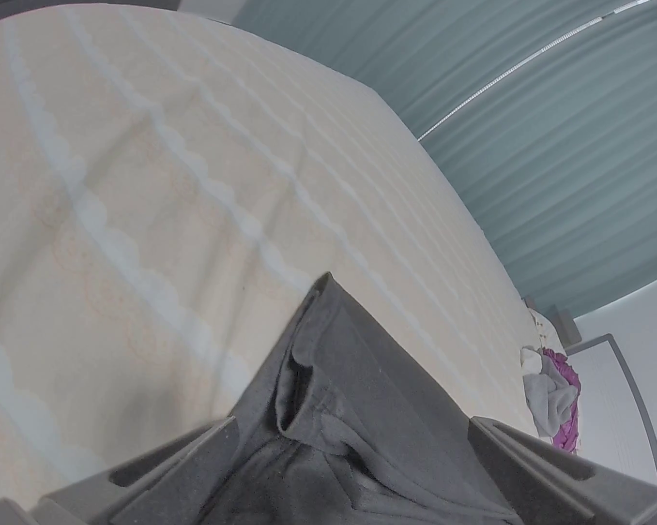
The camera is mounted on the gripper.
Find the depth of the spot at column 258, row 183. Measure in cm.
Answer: It's roughly 19.3 cm from the lens.
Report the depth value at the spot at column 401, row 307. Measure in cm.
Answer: It's about 24.0 cm away.
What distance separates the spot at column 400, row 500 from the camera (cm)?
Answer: 10.6 cm, roughly.
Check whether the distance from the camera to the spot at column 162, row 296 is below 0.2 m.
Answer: yes
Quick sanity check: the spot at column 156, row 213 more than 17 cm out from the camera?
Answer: no
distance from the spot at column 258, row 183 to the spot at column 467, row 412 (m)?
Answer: Somewhere around 0.313 m.
